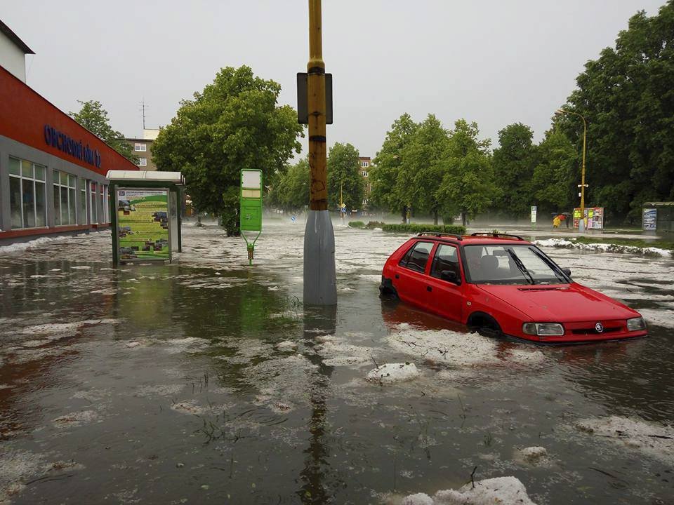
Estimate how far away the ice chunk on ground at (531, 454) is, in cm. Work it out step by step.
Endpoints: (515, 455), (547, 455)
Physical size: about 21.8 cm
Size in pixels = 547 - 515 = 32 px
Focal length: about 500 px
Depth = focal length * physical size / size in pixels = 500 * 21.8 / 32 = 340.6 cm
